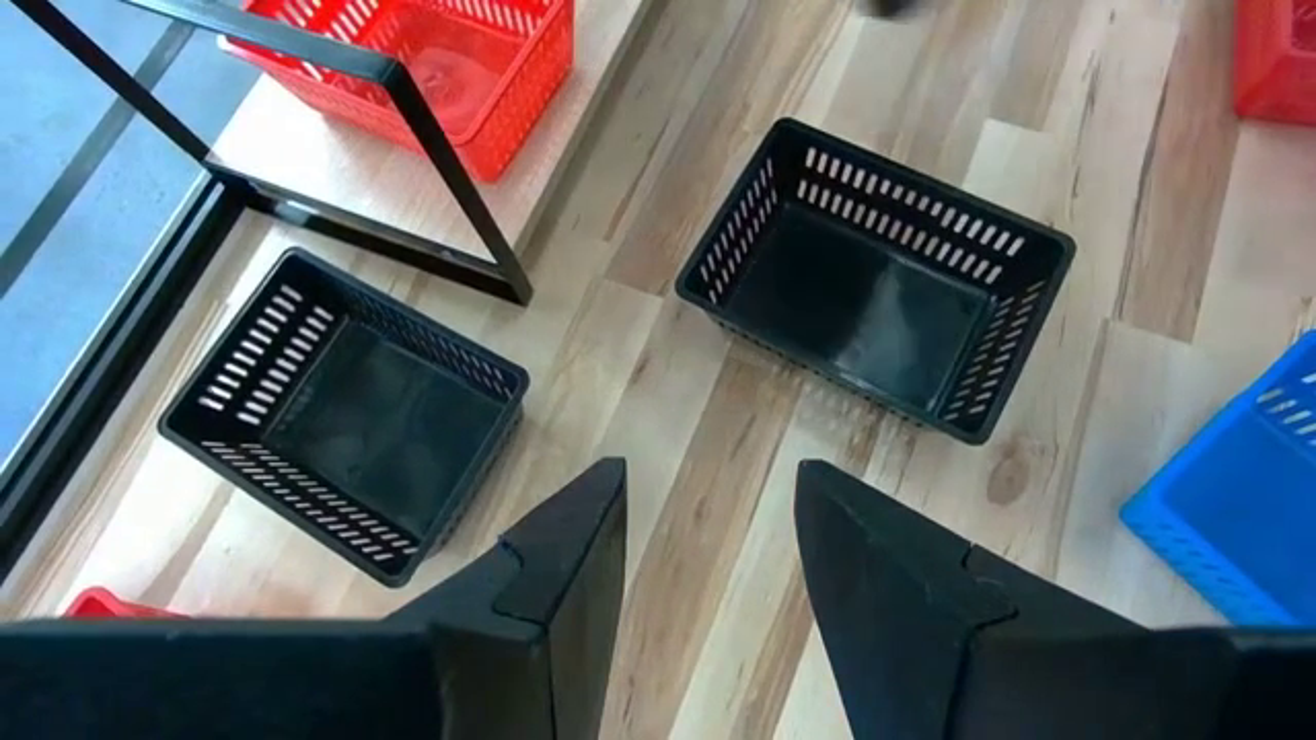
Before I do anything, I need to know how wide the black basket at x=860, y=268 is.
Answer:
4.4 in
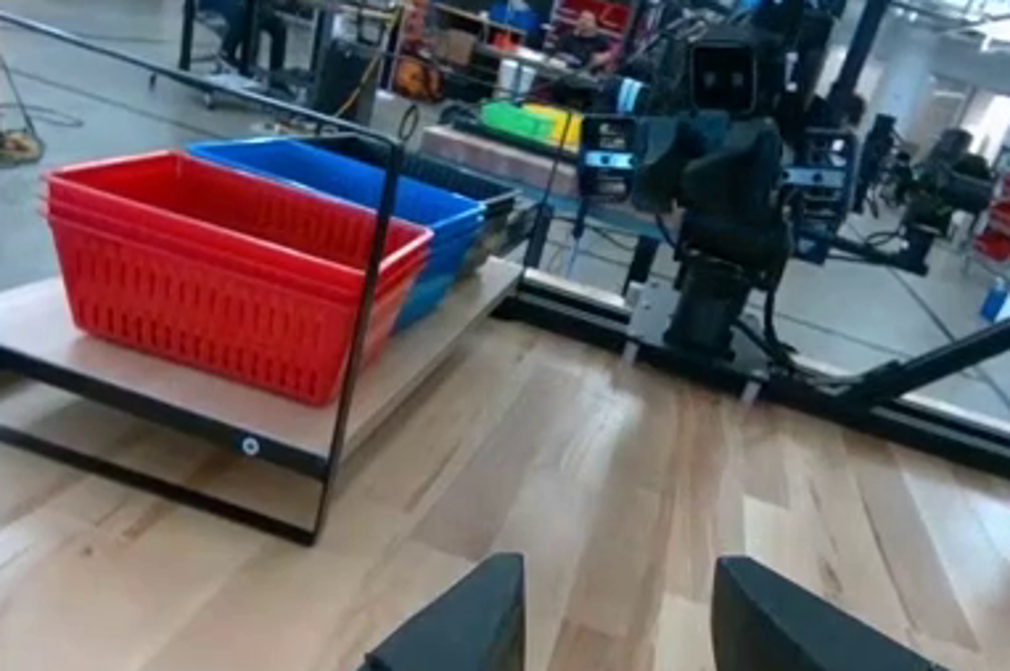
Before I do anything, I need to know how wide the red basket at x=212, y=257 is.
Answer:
5.8 in
